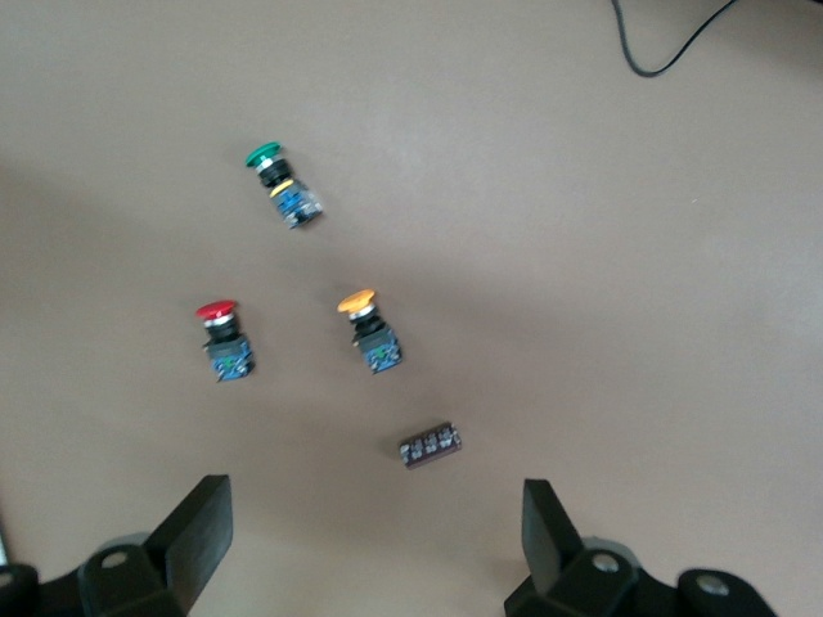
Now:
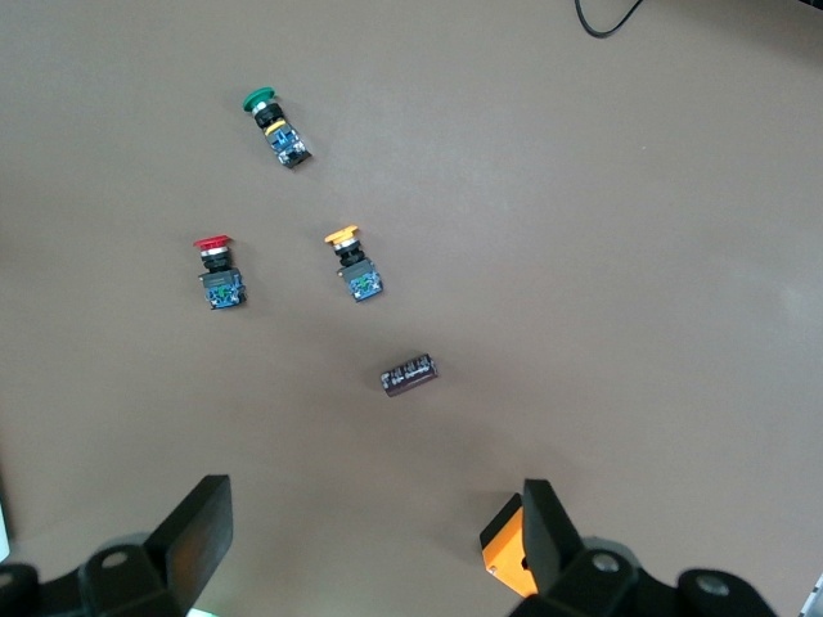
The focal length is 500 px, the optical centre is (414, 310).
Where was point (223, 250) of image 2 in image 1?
[228, 318]
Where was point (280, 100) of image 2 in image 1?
[287, 153]
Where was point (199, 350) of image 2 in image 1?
[207, 418]
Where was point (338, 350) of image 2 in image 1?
[355, 418]
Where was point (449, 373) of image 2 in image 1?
[472, 443]
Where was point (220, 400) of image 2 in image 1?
[230, 468]
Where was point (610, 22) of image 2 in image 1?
[660, 60]
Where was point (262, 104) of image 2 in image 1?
[268, 161]
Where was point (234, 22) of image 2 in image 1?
[234, 66]
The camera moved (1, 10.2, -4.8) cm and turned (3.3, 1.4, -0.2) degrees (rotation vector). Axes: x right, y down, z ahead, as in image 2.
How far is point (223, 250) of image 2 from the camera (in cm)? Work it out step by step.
Same point in image 1: (228, 318)
Lens distortion: small
Corrected for the turn = (228, 318) rotated by (-3.3, -1.4, 0.2) degrees = (213, 346)
Disparity in y = 346 - 250 = 96 px
Pixels from centre = 346 - 310 = 36 px
Depth = (focal length * move down - pixels from centre * move ahead) / disparity = (500 * 10.2 - 36 * (-4.8)) / 96 = (5100 - (-172.8)) / 96 = 5272.8 / 96 = 54.9 cm
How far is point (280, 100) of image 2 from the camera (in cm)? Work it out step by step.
Same point in image 1: (287, 153)
Lens distortion: small
Corrected for the turn = (287, 153) rotated by (-3.3, -1.4, 0.2) degrees = (277, 183)
Disparity in y = 183 - 100 = 83 px
Pixels from centre = 183 - 310 = -127 px
Depth = (focal length * move down - pixels from centre * move ahead) / disparity = (500 * 10.2 - (-127) * (-4.8)) / 83 = (5100 - 609.6) / 83 = 4490.4 / 83 = 54.1 cm
